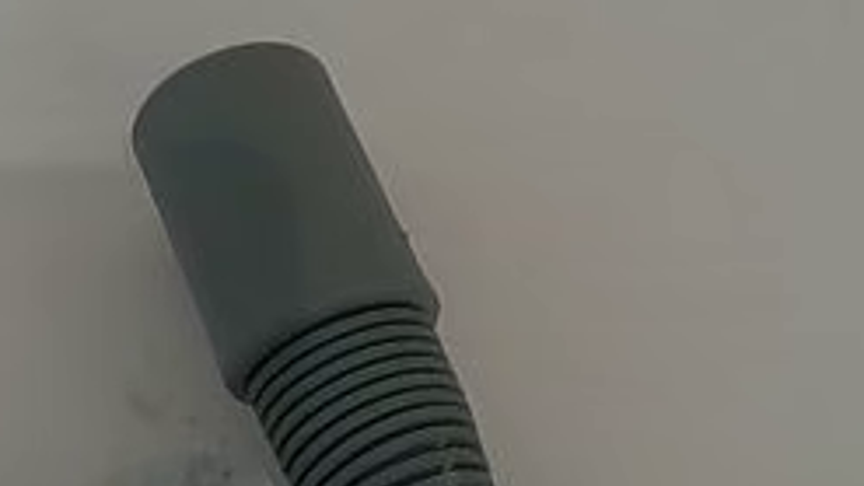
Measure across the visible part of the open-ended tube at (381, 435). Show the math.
True size ≈ 2.4 cm
Edges: (283, 466), (470, 408)
Size in the image = √((470 - 283)² + (466 - 408)²) = 196 px
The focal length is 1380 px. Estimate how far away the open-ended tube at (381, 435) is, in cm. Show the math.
Depth = focal length · true size / size in the image = 1380 · 2.4 / 196 = 16.9 cm
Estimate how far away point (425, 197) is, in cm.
19.7
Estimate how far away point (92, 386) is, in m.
0.18
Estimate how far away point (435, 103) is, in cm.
20.1
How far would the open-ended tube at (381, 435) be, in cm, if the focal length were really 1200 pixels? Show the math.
Depth = focal length · true size / size in the image = 1200 · 2.4 / 196 = 14.7 cm
